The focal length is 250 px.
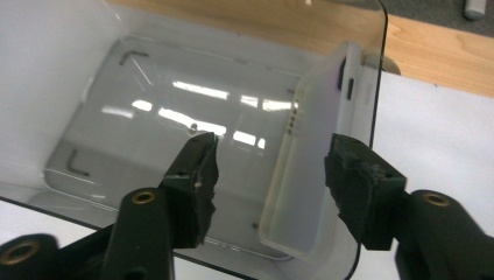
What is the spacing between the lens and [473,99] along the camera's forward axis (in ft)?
0.790

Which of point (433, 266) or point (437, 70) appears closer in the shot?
point (433, 266)

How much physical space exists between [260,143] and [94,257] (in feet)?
0.564

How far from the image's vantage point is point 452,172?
218 mm

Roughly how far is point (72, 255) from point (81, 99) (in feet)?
0.729

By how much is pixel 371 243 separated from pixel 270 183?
0.140 meters

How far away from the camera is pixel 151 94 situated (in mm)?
240

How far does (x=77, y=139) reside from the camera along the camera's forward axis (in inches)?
8.87

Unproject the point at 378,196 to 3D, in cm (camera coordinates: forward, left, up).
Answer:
(7.0, -3.6, -1.6)

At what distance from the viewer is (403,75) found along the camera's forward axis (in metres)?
0.272

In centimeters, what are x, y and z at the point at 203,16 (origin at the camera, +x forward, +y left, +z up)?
(27.8, 4.8, 13.5)

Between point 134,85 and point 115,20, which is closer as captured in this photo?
point 134,85

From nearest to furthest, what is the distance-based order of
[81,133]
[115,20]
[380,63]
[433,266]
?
[433,266] < [380,63] < [81,133] < [115,20]

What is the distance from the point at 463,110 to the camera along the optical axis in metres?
0.237

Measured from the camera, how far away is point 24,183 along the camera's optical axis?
0.212 metres

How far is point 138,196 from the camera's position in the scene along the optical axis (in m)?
0.070

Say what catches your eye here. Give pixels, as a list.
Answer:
- smoky clear plastic box (117, 111)
- phone case (309, 145)
